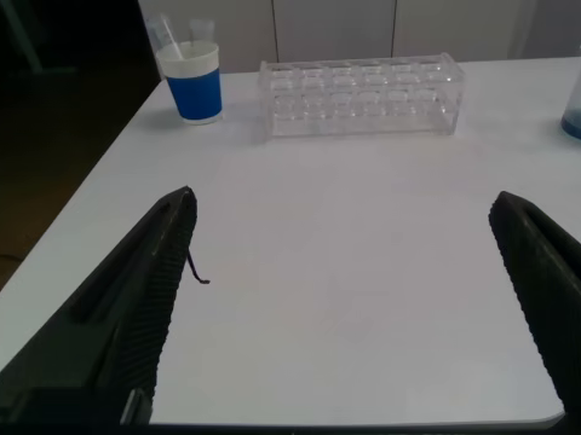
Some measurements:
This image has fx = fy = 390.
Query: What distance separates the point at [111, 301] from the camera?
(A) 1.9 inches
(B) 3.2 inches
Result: B
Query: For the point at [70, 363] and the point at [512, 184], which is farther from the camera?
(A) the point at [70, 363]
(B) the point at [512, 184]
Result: B
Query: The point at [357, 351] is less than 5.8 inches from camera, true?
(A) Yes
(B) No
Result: B
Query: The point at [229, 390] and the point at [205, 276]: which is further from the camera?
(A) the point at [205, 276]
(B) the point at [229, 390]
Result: A
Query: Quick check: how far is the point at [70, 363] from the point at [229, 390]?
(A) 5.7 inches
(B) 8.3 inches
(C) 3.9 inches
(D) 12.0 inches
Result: B
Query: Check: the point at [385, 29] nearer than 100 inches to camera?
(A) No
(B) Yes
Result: B
